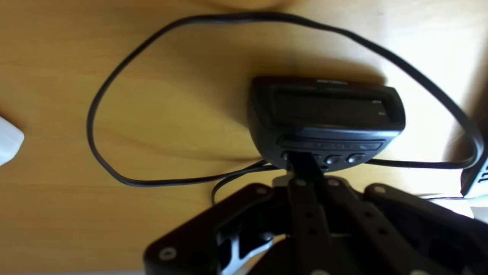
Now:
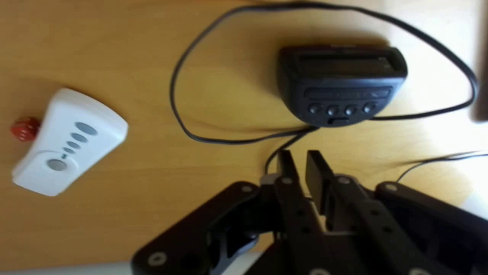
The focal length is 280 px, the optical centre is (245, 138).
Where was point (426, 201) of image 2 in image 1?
on the gripper
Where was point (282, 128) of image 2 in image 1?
[238, 157]
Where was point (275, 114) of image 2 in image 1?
[232, 140]
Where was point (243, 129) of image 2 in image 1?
[187, 153]
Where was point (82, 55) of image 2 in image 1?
out of view
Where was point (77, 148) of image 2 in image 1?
out of view
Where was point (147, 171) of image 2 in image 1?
[61, 188]
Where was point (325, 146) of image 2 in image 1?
hidden
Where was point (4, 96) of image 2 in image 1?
out of view
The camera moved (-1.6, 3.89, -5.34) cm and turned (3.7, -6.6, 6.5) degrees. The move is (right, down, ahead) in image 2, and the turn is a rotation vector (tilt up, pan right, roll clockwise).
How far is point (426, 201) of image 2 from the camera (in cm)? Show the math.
In image 1: it moves with the camera, so can't triangulate
Depth ≈ 11.0 cm
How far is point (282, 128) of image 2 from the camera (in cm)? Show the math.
In image 1: (238, 157)
Lens distortion: small
With the camera's turn undone = (238, 157) rotated by (-3.7, 6.6, -6.5) degrees = (274, 174)
Parallax in y = 174 − 128 = 46 px
Pixels from centre = 174 − 138 = 36 px
Depth = (focal length × move down − pixels from centre × move ahead) ÷ parallax = (280 × 3.89 − 36 × (-5.34)) ÷ 46 = (1089.2 − (-192.24)) ÷ 46 = 1281.44 ÷ 46 = 27.9 cm
